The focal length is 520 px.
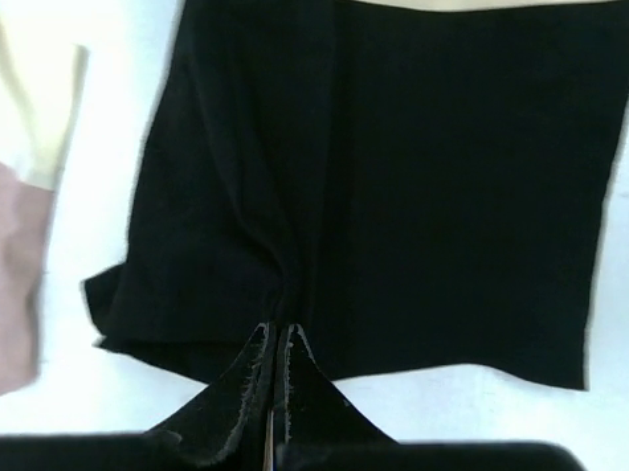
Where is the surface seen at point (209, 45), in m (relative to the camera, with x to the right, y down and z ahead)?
(-0.045, -0.082, 0.224)

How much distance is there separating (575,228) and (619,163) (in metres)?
0.036

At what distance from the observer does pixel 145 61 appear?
257 millimetres

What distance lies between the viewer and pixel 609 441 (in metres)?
0.245

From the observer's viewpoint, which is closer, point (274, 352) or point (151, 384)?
point (274, 352)

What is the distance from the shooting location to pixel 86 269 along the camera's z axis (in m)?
0.262

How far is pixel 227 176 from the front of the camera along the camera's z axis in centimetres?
21.9

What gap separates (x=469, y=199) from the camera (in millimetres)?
243

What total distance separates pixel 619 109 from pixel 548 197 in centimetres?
5.1

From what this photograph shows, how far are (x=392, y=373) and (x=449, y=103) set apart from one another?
13.2 cm

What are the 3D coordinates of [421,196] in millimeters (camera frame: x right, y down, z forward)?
(51, -18, 245)

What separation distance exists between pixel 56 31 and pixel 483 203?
0.752 ft

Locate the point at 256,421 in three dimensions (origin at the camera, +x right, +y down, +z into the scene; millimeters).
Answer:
(-9, 29, 81)

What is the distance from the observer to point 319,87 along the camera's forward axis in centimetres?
23.4

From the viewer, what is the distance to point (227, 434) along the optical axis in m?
0.074

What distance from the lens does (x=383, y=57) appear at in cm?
24.3

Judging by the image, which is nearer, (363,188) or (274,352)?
(274,352)

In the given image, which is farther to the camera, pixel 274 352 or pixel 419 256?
pixel 419 256

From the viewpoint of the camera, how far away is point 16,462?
3.2 cm

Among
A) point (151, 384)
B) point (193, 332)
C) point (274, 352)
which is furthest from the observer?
point (151, 384)

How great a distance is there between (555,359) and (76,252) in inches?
9.56

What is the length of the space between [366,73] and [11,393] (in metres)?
0.245

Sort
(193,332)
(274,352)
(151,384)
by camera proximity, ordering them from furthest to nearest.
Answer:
(151,384) → (193,332) → (274,352)
